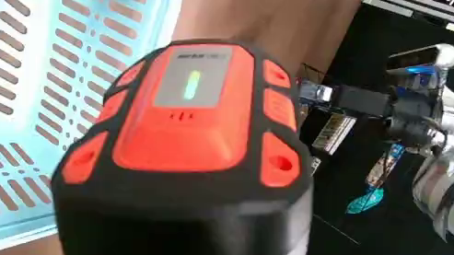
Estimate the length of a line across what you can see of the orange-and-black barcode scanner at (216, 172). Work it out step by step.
True size ≈ 5.7 cm
Edges: (54, 196), (308, 160)
Size in pixels = √((308 − 54)² + (196 − 160)²) = 257 px
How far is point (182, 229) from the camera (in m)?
0.07
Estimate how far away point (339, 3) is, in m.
1.12
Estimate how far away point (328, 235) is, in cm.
134.2
